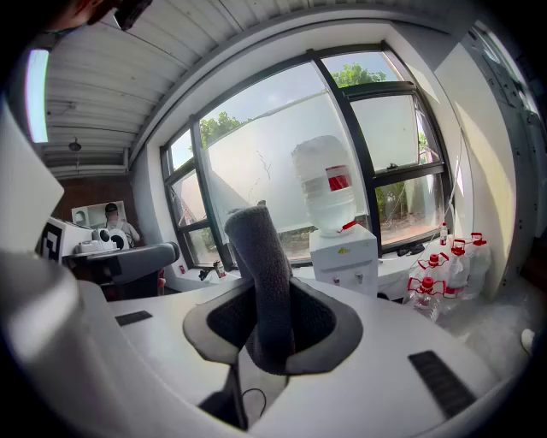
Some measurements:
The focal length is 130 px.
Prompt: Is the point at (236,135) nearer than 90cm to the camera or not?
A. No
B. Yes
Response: A. No

